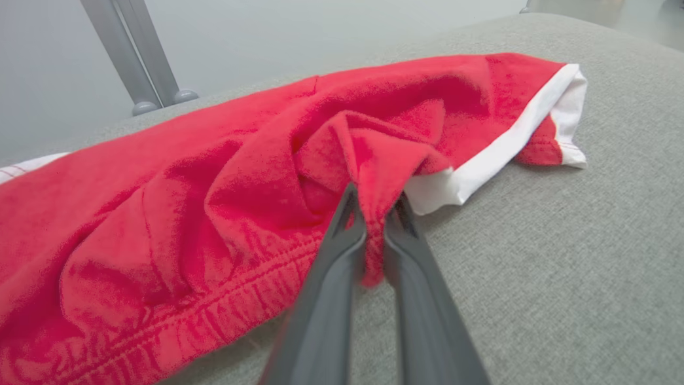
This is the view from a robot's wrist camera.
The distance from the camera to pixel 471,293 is 143 mm.
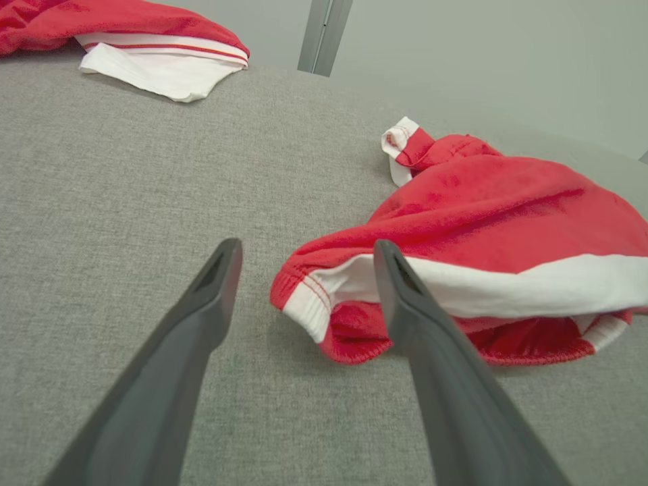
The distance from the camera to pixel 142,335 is 138 mm.
